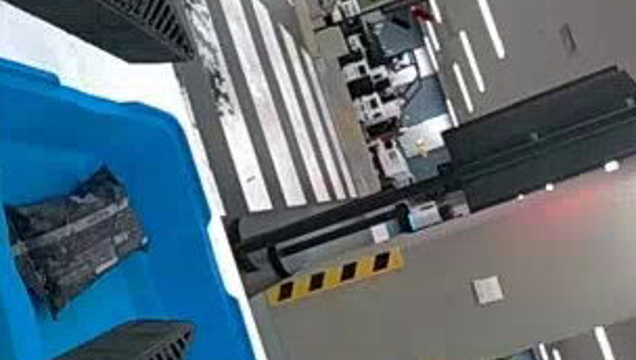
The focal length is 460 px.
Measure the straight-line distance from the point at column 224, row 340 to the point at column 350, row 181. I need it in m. About 6.29 m.
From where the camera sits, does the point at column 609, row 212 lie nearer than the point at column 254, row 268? Yes.
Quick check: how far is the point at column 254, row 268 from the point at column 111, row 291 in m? About 2.19 m.
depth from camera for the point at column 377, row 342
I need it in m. About 2.42 m.
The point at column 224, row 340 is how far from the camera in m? About 0.47 m.
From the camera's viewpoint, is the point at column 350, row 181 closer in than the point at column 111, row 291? No.
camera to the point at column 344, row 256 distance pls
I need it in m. About 2.75 m.
